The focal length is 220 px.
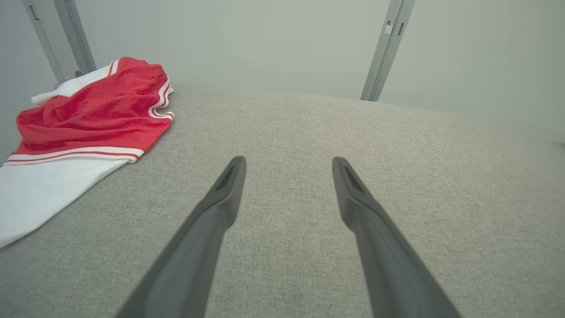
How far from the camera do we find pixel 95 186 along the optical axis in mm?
209

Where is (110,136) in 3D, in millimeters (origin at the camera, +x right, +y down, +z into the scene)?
(-210, -19, 258)

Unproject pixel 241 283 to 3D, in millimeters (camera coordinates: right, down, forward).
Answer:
(-30, 98, 158)

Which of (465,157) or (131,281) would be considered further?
(465,157)

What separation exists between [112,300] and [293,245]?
135mm

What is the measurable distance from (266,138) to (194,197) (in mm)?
121

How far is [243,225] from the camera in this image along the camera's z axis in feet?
0.623

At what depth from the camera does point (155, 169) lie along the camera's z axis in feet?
0.756

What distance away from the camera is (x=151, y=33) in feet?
2.226

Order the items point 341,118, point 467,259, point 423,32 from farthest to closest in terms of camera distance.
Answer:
point 423,32, point 341,118, point 467,259

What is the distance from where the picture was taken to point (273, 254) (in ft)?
0.571

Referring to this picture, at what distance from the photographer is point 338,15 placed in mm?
630

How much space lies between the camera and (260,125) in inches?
12.26

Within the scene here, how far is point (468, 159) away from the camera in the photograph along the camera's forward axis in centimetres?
29.2

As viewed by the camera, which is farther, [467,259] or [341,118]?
[341,118]

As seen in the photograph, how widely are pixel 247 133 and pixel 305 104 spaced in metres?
0.144

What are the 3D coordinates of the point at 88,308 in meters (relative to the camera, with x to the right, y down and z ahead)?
(-0.133, 0.107, 0.138)

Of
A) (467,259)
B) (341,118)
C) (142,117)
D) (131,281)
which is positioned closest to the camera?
(131,281)

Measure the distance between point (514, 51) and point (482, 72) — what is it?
0.104m

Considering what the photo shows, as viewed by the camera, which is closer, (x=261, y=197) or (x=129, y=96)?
(x=261, y=197)

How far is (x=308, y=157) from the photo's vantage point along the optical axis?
0.264m

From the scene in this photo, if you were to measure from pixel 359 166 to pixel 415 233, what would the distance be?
91 mm

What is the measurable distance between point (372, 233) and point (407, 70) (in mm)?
822
